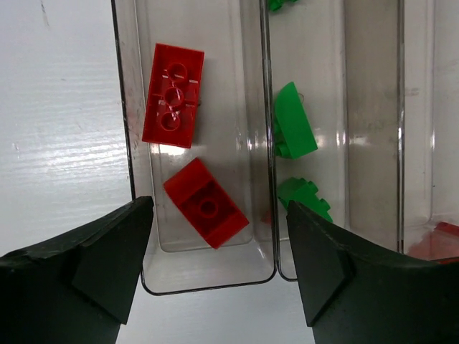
Based on the photo, is the red lego near x=193, y=190 too wide to grip with fingers that open to 2 inches?
Answer: No
right or left: where does the red lego near x=193, y=190 have to go to get to the green lego near x=294, y=136?
Answer: Right
Vertical direction only, in the image: which way is the green lego near x=294, y=136 from the red lego near x=193, y=190, up or down?
Answer: Up
